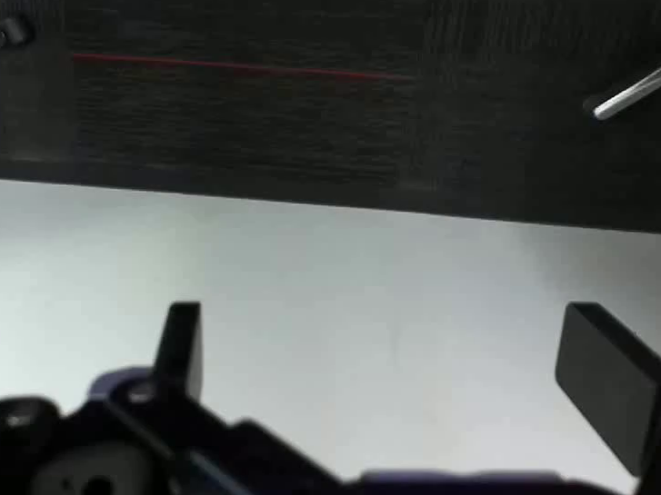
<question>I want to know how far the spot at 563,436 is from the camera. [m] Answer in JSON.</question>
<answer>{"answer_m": 0.698}</answer>
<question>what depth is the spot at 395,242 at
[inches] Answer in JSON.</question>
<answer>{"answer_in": 41.9}</answer>
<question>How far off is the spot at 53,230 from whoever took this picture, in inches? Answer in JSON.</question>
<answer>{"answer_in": 40.1}</answer>
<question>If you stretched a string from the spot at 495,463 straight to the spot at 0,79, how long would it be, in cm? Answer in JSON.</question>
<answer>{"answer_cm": 106.0}</answer>
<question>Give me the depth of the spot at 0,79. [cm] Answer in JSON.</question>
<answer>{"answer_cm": 117.5}</answer>
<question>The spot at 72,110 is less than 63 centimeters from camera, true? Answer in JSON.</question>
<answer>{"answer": false}</answer>
